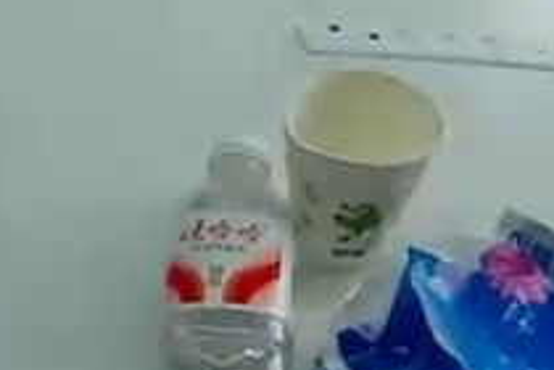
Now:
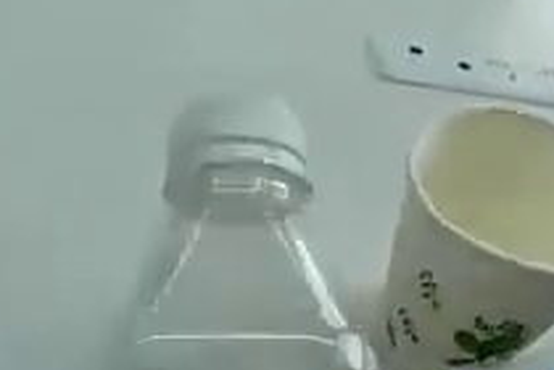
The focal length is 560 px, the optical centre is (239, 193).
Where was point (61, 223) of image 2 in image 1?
[76, 167]
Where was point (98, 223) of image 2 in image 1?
[101, 164]
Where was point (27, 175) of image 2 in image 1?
[49, 139]
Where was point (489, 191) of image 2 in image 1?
[342, 114]
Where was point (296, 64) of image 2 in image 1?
[241, 48]
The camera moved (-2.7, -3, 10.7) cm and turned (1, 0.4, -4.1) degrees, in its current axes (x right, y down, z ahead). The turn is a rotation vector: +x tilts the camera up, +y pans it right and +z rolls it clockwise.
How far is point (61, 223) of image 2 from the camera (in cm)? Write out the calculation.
Match in image 1: (76, 167)
Lens distortion: too large to triangulate
Depth by eye ≈ 22.2 cm
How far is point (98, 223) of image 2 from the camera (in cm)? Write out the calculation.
Match in image 1: (101, 164)
Lens distortion: small
Corrected for the turn = (101, 164) rotated by (-1, -0.4, 4.1) degrees = (99, 164)
Disparity in y = 164 − 223 = -59 px
Pixels from centre = 164 − 193 = -29 px
Depth = (focal length × move down − pixels from centre × move ahead) ÷ disparity = (560 × (-3) − (-29) × 10.7) ÷ (-59) = (-1680 − (-310.3)) ÷ (-59) = -1369.7 ÷ (-59) = 23.2 cm
